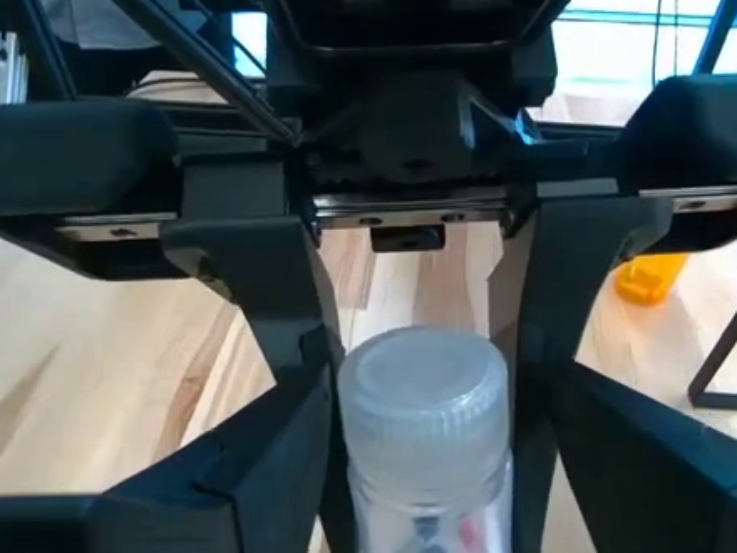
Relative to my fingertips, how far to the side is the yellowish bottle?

16.0 centimeters to the right, more or less.

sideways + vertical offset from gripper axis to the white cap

Slide 0.6 centimeters to the left and 0.4 centimeters up.

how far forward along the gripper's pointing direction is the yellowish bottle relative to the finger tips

Approx. 26.2 centimeters.

